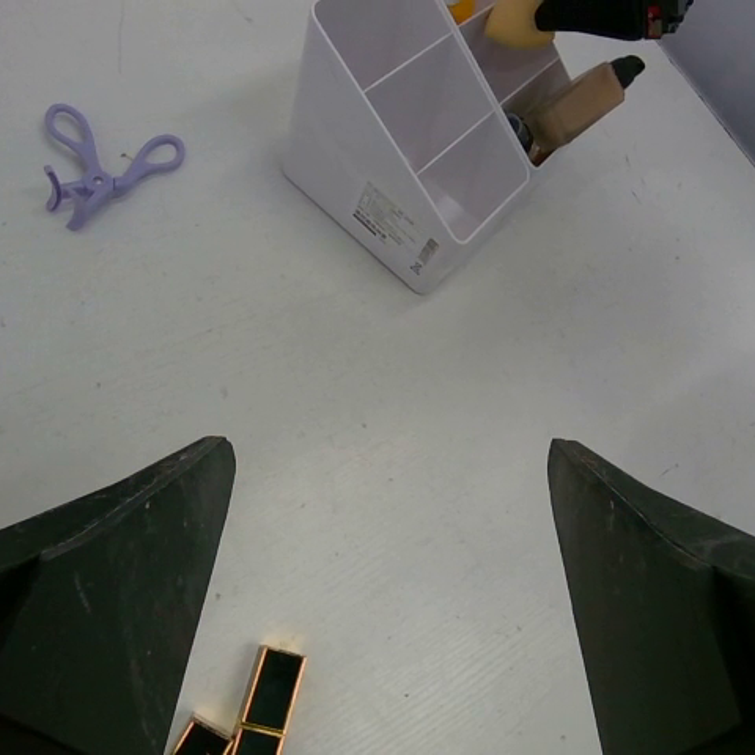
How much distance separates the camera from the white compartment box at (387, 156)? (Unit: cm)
37.0 cm
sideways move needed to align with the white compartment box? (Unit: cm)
1.0 cm to the left
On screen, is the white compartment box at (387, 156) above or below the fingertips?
above
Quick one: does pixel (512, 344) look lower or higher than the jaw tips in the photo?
higher
